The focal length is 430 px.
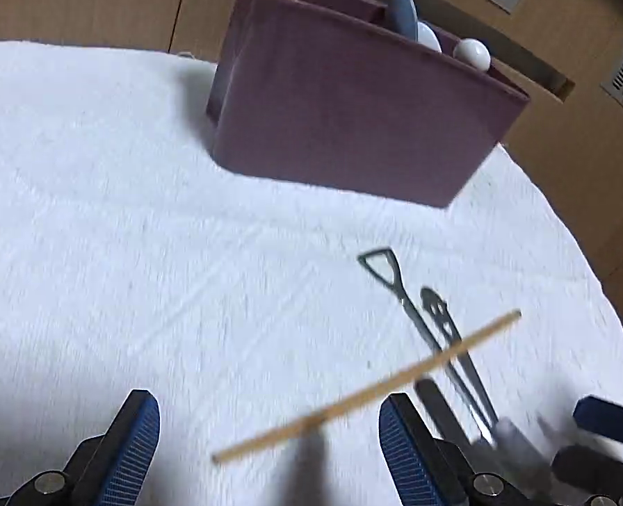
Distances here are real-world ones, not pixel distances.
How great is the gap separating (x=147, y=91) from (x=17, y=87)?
0.306ft

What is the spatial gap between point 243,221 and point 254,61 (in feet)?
0.265

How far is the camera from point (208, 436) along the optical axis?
134 mm

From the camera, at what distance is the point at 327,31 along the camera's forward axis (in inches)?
7.15

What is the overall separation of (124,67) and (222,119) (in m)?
0.127

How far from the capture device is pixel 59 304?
0.143 meters

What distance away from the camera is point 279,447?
142 mm

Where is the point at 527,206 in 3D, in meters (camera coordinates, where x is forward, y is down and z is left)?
(0.383, -0.048, -0.213)

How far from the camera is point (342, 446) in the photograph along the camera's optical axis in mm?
152

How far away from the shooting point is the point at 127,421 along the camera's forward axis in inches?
3.61

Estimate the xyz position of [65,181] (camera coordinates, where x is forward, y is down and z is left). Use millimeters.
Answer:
(185, -38, 120)

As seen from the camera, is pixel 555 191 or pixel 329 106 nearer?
pixel 329 106

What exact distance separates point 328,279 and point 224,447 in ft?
0.326

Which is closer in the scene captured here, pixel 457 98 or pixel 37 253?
pixel 37 253

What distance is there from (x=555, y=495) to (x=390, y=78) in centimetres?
23.6

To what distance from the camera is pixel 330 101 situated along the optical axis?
21.4cm

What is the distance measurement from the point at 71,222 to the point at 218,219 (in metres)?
0.072

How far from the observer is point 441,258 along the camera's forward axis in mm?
262

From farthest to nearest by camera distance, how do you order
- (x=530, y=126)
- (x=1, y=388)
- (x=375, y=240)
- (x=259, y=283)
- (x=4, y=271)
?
(x=530, y=126)
(x=375, y=240)
(x=259, y=283)
(x=4, y=271)
(x=1, y=388)

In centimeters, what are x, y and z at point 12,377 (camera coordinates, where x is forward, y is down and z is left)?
(11.6, 4.2, 10.2)

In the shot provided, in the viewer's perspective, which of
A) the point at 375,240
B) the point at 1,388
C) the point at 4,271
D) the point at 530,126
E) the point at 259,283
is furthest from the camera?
the point at 530,126

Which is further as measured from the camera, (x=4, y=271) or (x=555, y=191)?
(x=555, y=191)

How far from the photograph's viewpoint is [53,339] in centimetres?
13.3
